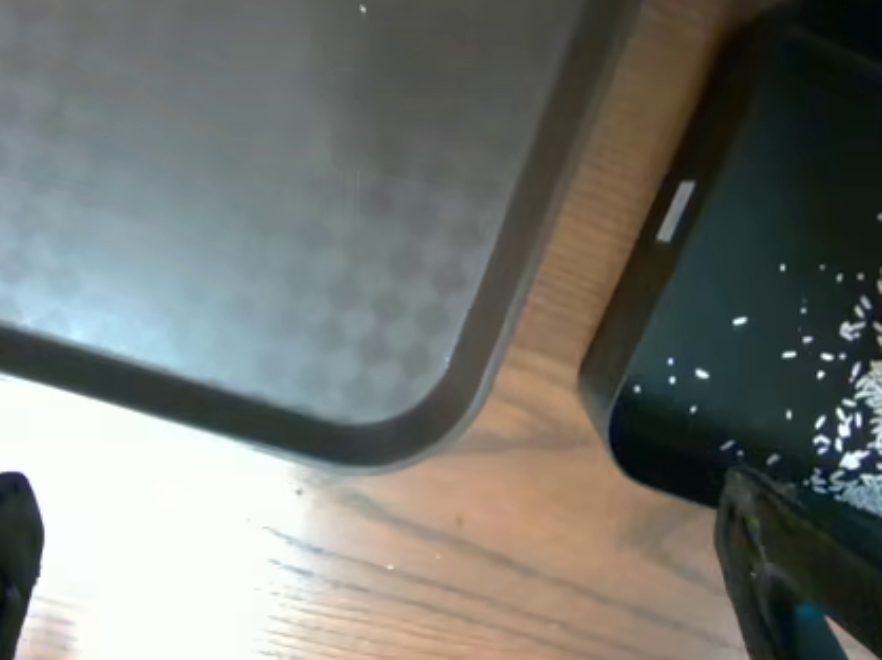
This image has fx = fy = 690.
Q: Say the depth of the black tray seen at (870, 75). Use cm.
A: about 26.2 centimetres
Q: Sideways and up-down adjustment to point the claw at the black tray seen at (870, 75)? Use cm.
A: 19.4 centimetres right, 3.4 centimetres up
